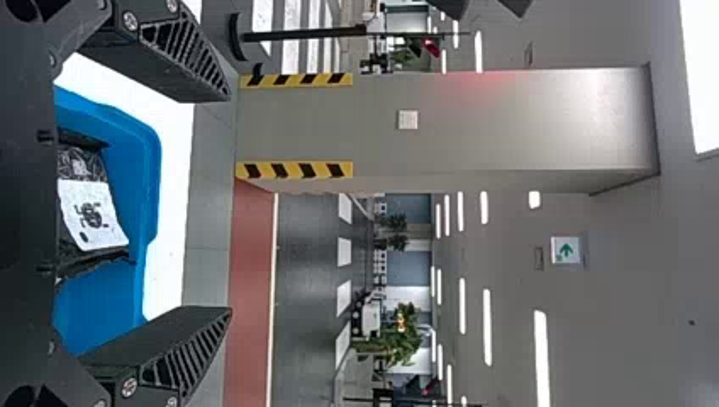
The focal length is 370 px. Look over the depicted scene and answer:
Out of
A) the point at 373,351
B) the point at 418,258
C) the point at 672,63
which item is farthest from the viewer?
the point at 418,258

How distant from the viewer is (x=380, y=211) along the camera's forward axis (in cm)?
911.7

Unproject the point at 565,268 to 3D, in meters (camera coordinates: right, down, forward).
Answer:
(1.812, 0.603, 3.300)

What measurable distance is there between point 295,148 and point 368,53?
629.9 cm

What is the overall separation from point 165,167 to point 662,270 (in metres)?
2.653

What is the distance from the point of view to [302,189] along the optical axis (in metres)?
2.915

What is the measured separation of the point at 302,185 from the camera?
2732mm

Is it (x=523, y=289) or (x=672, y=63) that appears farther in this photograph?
(x=523, y=289)

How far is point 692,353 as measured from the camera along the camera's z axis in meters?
1.938

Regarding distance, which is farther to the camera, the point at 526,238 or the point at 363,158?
the point at 526,238

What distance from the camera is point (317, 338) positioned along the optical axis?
16.536ft

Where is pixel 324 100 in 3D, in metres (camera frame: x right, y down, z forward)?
(-0.266, -0.677, 2.460)

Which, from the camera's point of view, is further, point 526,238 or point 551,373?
point 526,238

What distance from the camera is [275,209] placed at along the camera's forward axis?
130.39 inches

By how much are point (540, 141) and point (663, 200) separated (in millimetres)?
784

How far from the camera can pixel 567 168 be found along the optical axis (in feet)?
7.414

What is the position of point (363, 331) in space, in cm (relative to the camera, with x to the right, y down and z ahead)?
(-2.0, 286.2, 811.9)

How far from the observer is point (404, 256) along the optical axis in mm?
8829

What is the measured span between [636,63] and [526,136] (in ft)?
3.223

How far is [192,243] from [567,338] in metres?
3.133

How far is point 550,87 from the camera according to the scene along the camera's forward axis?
7.697ft

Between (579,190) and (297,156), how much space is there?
2156 mm

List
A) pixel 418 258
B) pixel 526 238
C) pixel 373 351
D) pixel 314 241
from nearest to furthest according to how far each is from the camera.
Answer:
pixel 526 238 < pixel 314 241 < pixel 373 351 < pixel 418 258
